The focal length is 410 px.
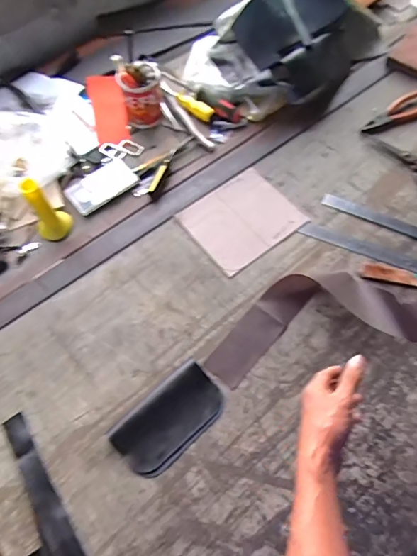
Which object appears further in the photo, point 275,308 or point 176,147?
point 176,147

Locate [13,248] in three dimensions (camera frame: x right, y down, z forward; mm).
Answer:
(-355, -54, 753)

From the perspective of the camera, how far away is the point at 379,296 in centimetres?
64.4

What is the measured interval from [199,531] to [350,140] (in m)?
0.764

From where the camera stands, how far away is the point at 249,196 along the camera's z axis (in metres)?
0.795

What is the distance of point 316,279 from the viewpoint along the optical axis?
0.671 m

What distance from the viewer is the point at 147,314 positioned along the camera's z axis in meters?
0.694

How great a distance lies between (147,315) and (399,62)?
81.6 centimetres

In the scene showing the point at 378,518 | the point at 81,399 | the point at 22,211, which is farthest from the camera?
the point at 22,211

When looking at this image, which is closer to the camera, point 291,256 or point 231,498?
point 231,498

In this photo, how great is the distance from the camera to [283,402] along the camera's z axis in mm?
618

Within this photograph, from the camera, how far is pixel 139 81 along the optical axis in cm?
81.2

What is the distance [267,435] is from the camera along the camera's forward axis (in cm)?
59.7

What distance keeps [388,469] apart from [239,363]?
0.831 ft

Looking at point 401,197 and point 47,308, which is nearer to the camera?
point 47,308

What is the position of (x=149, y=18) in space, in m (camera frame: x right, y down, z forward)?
(-0.155, -0.681, 1.083)

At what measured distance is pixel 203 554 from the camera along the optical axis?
53.0 centimetres

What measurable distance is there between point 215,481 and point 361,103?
804 mm

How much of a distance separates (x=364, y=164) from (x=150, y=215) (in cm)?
43.5

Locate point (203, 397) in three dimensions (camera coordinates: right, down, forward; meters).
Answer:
(-0.008, 0.178, 0.615)

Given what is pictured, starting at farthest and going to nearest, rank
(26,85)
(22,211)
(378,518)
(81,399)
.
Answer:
(26,85) > (22,211) > (81,399) > (378,518)

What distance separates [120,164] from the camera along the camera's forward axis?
0.840m

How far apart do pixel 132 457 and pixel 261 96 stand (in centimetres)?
73.8
